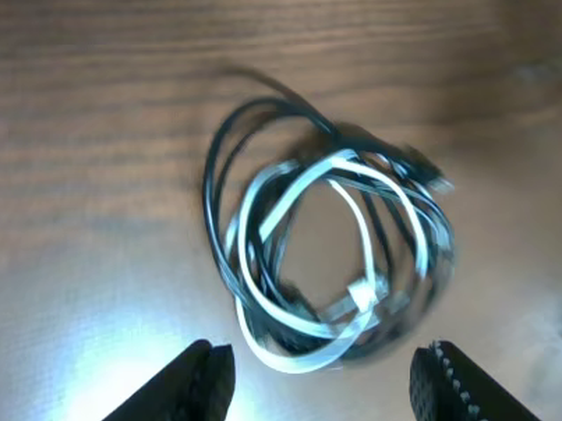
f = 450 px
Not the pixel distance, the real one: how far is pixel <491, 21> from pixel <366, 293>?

Approximately 21.7 centimeters.

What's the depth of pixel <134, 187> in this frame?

Approximately 23.6 centimeters.

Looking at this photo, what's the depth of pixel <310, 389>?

Approximately 28.0 centimeters.

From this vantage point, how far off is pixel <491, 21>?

Approximately 31.6 centimeters.

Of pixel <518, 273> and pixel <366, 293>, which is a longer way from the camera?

Pixel <518, 273>.

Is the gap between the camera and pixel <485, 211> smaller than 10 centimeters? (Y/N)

N.

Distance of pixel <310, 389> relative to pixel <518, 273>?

Approximately 18.9 centimeters.

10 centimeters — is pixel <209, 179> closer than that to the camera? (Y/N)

N.

